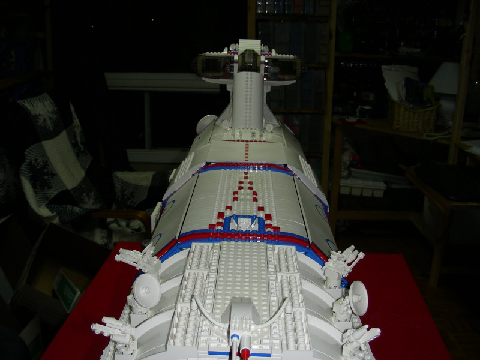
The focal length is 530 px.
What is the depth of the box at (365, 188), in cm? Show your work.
Endpoints: (339, 184), (385, 189)
Physical size ~ 29.9 cm
Size in pixels = sqrt((385 - 339)**2 + (189 - 184)**2) = 46 px
Distance from the camera = focal length * physical size / size in pixels = 530 * 29.9 / 46 = 344.5 cm
